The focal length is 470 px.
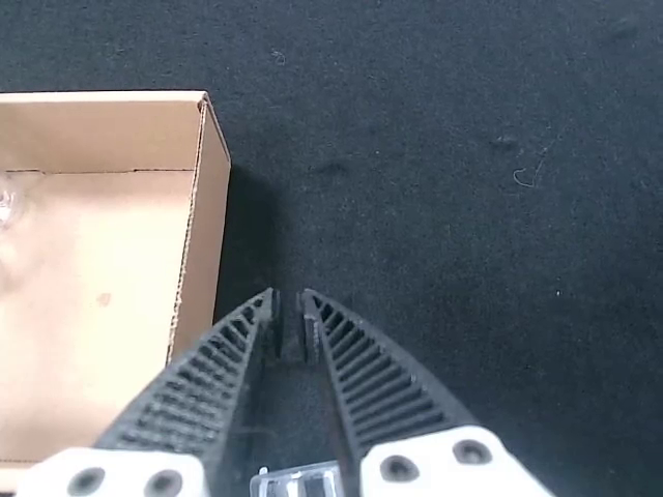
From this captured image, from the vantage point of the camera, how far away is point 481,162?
0.237 metres

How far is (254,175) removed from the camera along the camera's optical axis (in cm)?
24.1

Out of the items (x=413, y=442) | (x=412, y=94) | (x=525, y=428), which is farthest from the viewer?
(x=412, y=94)

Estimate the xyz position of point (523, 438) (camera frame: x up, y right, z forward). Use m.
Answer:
(-0.075, 0.077, 0.182)

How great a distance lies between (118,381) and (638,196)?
0.251 meters

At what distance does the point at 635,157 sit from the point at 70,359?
0.923ft

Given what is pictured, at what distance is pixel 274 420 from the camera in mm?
192

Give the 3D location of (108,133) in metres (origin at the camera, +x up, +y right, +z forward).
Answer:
(0.051, -0.100, 0.217)

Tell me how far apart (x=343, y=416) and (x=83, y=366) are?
0.157 meters

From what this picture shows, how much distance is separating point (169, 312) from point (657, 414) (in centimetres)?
20.5

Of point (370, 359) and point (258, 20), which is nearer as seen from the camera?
point (370, 359)

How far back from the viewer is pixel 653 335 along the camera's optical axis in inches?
7.73

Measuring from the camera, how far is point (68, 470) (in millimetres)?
75

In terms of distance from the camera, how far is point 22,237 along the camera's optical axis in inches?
9.19

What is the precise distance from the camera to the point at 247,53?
278 millimetres

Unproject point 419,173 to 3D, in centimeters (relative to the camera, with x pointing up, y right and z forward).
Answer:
(3.6, 4.7, 23.6)

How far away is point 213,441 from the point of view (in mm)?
85

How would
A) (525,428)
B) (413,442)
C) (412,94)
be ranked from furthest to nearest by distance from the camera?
(412,94) → (525,428) → (413,442)

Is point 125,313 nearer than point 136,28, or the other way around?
point 125,313

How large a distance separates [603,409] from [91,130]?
24.8 cm

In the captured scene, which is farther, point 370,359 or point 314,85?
point 314,85

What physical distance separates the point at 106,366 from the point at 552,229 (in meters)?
0.209

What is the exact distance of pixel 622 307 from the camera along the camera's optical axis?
0.202m
